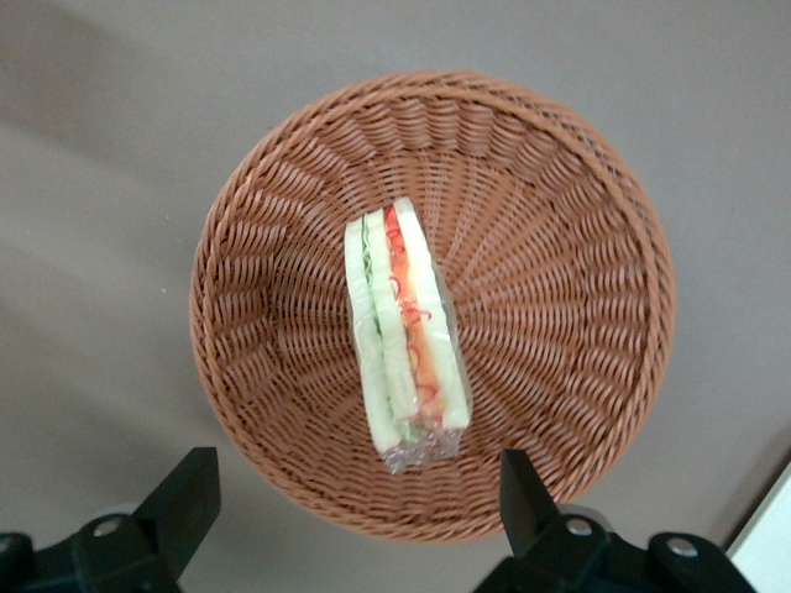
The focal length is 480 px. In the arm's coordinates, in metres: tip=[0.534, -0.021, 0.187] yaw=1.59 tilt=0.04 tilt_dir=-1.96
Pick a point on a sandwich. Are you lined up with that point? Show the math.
Sandwich: pixel (406, 334)
Spot straight below the gripper: (377, 390)
Error right in the image ≈ 0.013 m
Error up in the image ≈ 0.024 m
Image right, in the arm's axes = (cos(yaw), sin(yaw)) = (cos(1.59), sin(1.59)) = (-0.019, 1.000)
Image up, in the arm's axes = (-sin(yaw), cos(yaw)) = (-1.000, -0.019)
Move = error right × image right + error up × image up = 0.013 × (-0.019, 1.000) + 0.024 × (-1.000, -0.019) = (-0.024, 0.013) m
Goal = tip + move = (0.534, -0.021) + (-0.024, 0.013) = (0.510, -0.008) m
Length of the move = √((-0.024)² + 0.013²) = 0.027 m
Lined up (within 0.02 m)? 0.027 ≥ 0.02, so no
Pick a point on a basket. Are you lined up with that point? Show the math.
Basket: pixel (567, 248)
Spot straight below the gripper: (377, 390)
Error right in the image ≈ 0.121 m
Error up in the image ≈ 0.062 m
Image right, in the arm's axes = (cos(yaw), sin(yaw)) = (cos(1.59), sin(1.59)) = (-0.019, 1.000)
Image up, in the arm's axes = (-sin(yaw), cos(yaw)) = (-1.000, -0.019)
Move = error right × image right + error up × image up = 0.121 × (-0.019, 1.000) + 0.062 × (-1.000, -0.019) = (-0.064, 0.120) m
Goal = tip + move = (0.534, -0.021) + (-0.064, 0.120) = (0.470, 0.099) m
Length of the move = √((-0.064)² + 0.120²) = 0.136 m
Lined up (within 0.02 m)? 0.136 ≥ 0.02, so no
